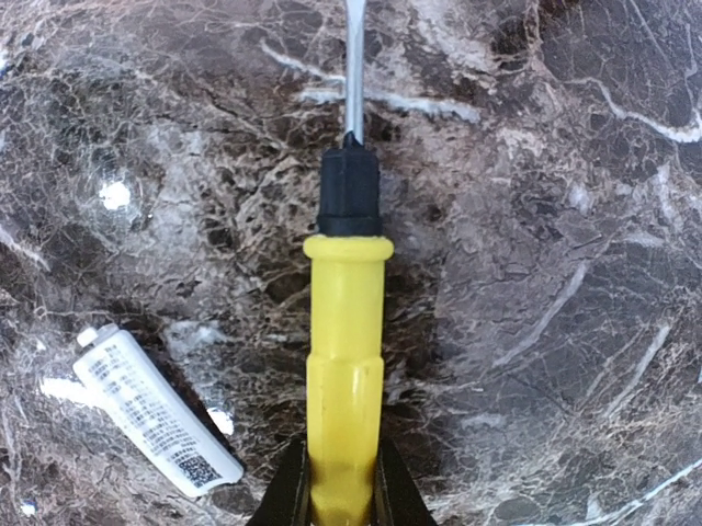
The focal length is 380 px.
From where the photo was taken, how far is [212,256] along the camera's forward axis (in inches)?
3.61

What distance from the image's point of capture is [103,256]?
0.296 feet

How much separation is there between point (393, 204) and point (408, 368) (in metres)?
0.04

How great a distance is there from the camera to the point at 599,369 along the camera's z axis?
0.10m

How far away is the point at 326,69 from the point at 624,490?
19.7cm

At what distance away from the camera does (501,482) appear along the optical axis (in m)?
0.10

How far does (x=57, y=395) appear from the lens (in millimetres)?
94

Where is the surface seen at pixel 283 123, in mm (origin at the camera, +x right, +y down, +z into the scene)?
(-14, -35, 89)

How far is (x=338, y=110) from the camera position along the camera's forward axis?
0.09m

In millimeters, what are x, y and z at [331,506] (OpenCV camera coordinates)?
(-2, 59, 79)

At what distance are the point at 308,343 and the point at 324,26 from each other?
0.08 metres

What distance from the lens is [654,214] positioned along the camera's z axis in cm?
9.7

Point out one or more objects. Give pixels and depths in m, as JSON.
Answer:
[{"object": "yellow screwdriver", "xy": [343, 363], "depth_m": 0.077}]

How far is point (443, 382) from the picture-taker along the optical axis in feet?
0.32

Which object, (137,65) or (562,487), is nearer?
(137,65)
